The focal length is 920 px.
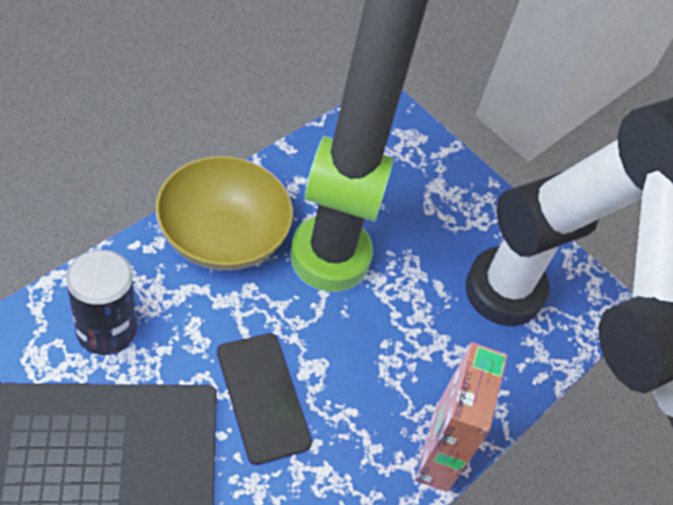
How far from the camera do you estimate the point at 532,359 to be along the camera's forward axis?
1.12 meters

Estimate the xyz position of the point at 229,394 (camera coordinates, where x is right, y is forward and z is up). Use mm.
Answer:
(-118, 1033, -158)

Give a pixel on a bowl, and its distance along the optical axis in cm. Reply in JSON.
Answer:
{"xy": [223, 212], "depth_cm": 117.5}

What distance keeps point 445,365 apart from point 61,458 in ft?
1.45

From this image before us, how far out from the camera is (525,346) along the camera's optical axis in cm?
113.1

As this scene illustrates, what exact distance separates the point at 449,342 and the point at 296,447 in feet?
0.78

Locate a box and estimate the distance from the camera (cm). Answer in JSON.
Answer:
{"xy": [462, 417], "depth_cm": 87.4}

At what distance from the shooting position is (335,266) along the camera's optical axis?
1.11m

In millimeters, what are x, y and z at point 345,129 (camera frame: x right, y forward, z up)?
(9, 951, 127)

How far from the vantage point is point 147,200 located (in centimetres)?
219.5

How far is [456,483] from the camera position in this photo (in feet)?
3.34

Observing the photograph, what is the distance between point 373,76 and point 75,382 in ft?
1.53

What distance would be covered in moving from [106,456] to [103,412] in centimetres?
5.1

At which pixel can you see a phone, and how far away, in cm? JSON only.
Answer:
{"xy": [263, 398], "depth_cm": 103.5}

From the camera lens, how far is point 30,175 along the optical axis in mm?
2187

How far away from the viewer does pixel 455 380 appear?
0.95 m

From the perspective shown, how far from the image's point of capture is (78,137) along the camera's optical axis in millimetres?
2269
